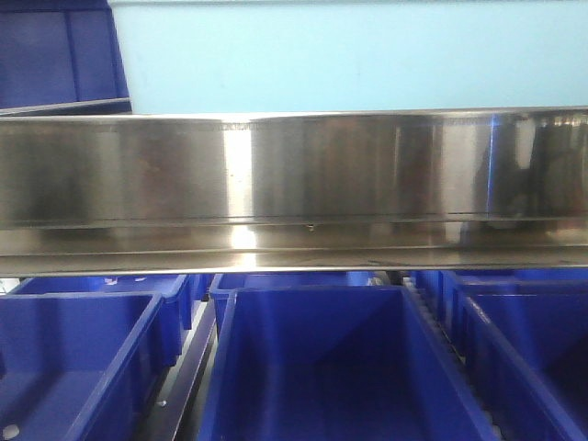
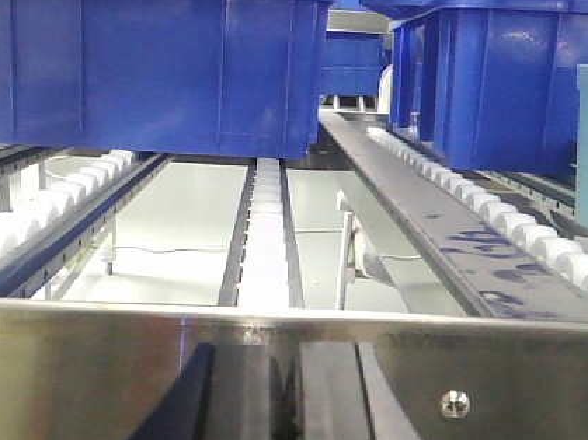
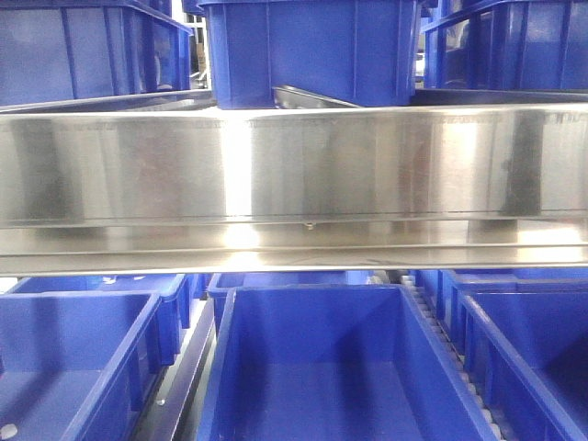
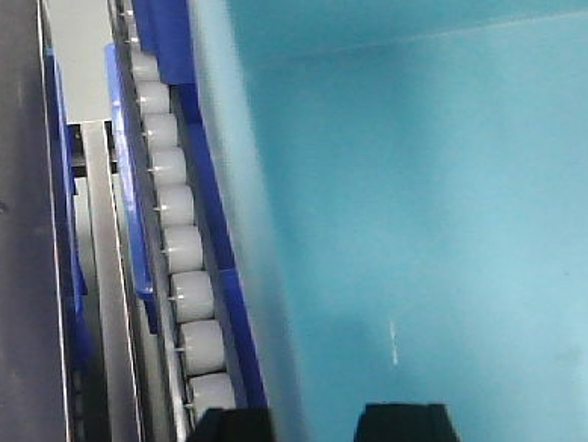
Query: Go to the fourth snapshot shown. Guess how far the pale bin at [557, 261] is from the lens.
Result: 19.9cm.
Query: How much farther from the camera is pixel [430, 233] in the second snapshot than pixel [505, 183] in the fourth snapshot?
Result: 23.8cm.
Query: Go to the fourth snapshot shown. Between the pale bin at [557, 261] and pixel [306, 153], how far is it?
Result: 8.2cm.
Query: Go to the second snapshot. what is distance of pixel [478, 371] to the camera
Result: 22.3cm.
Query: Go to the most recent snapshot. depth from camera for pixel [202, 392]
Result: 40.7cm.
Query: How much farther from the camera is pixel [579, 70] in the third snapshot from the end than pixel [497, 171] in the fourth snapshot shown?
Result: 27.5cm.
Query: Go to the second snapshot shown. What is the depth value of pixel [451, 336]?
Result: 22.2cm.
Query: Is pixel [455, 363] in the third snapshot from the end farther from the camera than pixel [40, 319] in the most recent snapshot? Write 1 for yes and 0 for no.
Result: 0
